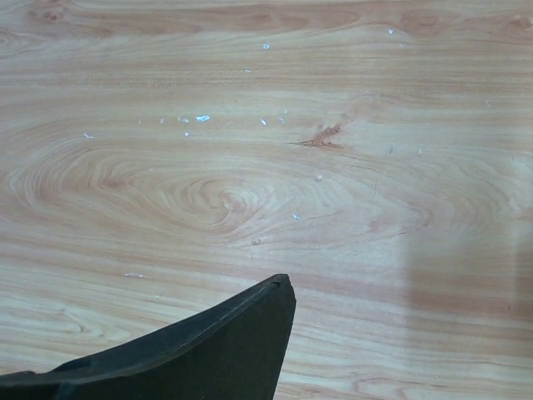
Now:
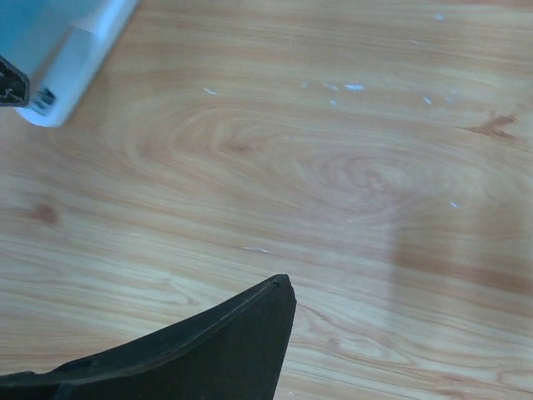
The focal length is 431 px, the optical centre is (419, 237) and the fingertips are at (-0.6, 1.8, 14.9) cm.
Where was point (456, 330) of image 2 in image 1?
[311, 340]
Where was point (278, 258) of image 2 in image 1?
[153, 282]
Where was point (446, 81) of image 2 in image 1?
[278, 102]
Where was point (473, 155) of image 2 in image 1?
[307, 167]
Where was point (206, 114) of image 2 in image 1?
[86, 156]
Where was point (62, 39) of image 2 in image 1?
out of view
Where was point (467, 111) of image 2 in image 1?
[298, 127]
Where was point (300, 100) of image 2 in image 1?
[160, 135]
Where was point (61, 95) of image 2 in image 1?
out of view
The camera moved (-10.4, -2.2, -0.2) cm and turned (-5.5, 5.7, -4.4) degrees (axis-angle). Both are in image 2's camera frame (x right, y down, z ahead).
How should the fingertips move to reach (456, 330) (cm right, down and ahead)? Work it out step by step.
In image 1: (311, 340)
Lens distortion: small
Corrected for the turn = (311, 340) rotated by (5.5, -5.7, 4.4) degrees = (260, 289)
Parallax in x = 260 - 456 = -196 px
Pixels from centre = 260 - 419 = -159 px
Depth = (focal length * move right - pixels from centre * move ahead) / parallax = (431 * (-10.4) - (-159) * (-0.2)) / (-196) = (-4482.4 - 31.8) / (-196) = -4514.2 / (-196) = 23.0 cm
Right of the camera = (x - centre x) * depth / focal length = (456 - 419) * 23.0 / 431 = 2.0 cm
Down from the camera = (y - centre y) * depth / focal length = (330 - 237) * 23.0 / 431 = 5.0 cm
Offset = (right, down, depth) - fingertips = (2.0, 5.0, 23.0) - (-0.6, 1.8, 14.9) = (2.6, 3.2, 8.1) cm
Would closing now pinch that exact spot? no
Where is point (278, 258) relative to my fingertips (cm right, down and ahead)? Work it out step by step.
In image 1: (153, 282)
Lens distortion: small
Corrected for the turn = (153, 282) rotated by (5.5, -5.7, 4.4) degrees = (89, 219)
Parallax in x = 89 - 278 = -189 px
Pixels from centre = 89 - 419 = -330 px
Depth = (focal length * move right - pixels from centre * move ahead) / parallax = (431 * (-10.4) - (-330) * (-0.2)) / (-189) = (-4482.4 - 66) / (-189) = -4548.4 / (-189) = 24.1 cm
Right of the camera = (x - centre x) * depth / focal length = (278 - 419) * 24.1 / 431 = -7.9 cm
Down from the camera = (y - centre y) * depth / focal length = (258 - 237) * 24.1 / 431 = 1.2 cm
Offset = (right, down, depth) - fingertips = (-7.9, 1.2, 24.1) - (-0.6, 1.8, 14.9) = (-7.3, -0.6, 9.2) cm
Would closing now pinch that exact spot? no
